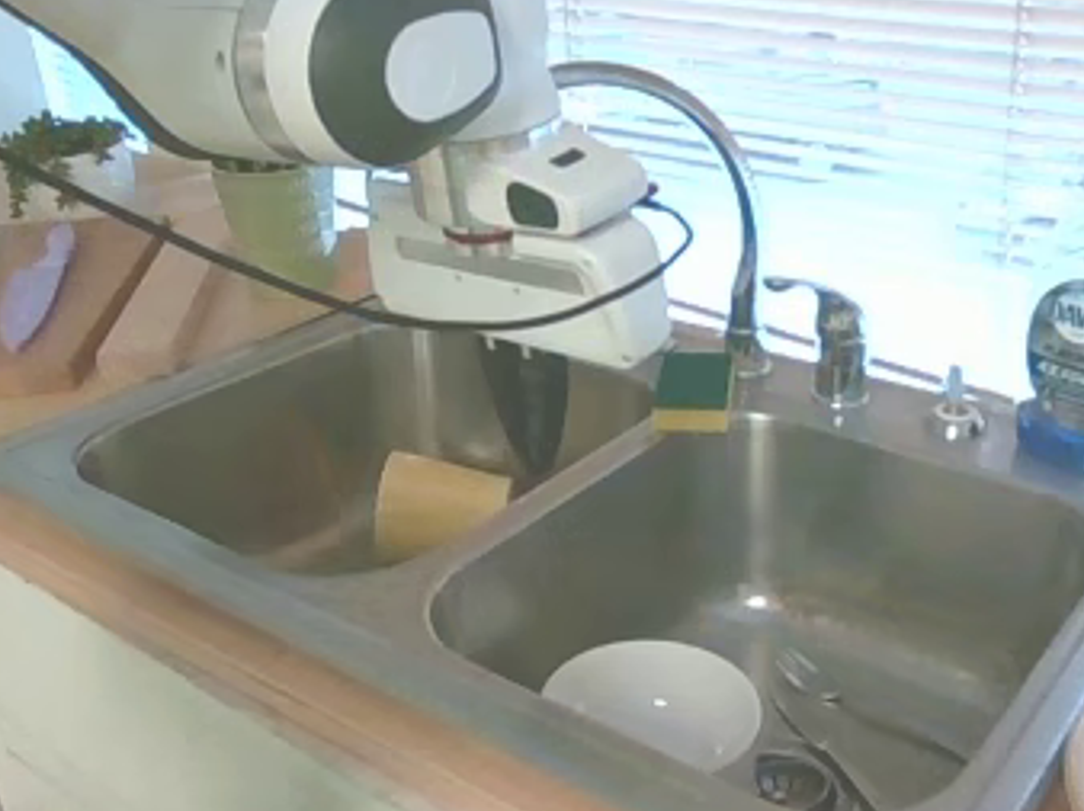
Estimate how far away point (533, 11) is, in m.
0.628
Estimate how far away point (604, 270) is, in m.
0.639
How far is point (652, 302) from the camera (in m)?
0.666
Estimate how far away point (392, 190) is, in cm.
73.3
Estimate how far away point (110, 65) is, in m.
0.576
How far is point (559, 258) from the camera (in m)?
0.658
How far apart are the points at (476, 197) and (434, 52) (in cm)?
10.1
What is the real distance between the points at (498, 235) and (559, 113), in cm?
7.3
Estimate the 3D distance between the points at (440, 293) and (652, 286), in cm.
14.3
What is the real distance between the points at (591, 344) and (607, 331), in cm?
1.7
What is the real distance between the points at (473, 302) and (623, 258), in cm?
11.8
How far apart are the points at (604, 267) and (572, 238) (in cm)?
2.2
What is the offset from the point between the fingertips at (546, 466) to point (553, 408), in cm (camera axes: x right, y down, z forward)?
0.7, -3.6, -3.0
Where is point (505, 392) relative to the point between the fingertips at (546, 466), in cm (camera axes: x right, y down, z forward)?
-2.2, -4.6, -2.7
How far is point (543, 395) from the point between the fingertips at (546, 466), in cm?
6.2
